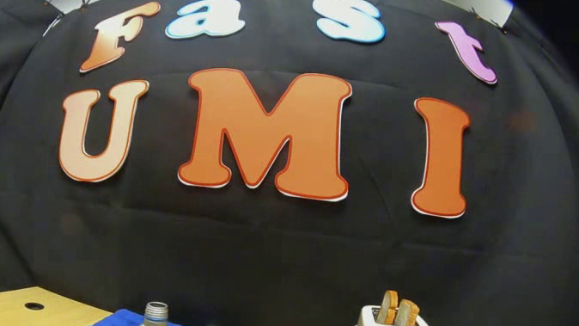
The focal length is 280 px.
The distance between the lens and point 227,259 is 49 cm.
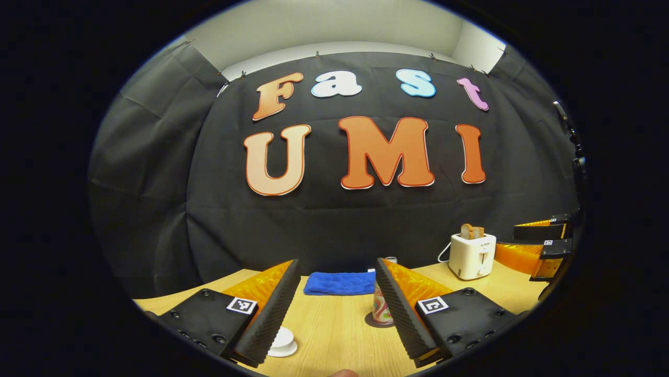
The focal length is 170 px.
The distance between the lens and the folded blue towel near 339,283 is 51 cm.
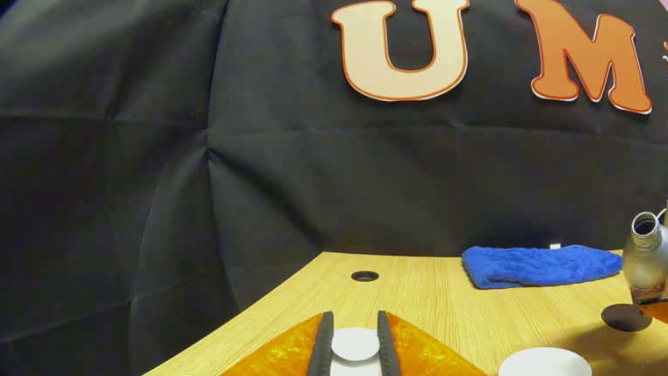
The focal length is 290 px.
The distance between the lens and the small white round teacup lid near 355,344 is 10 cm.
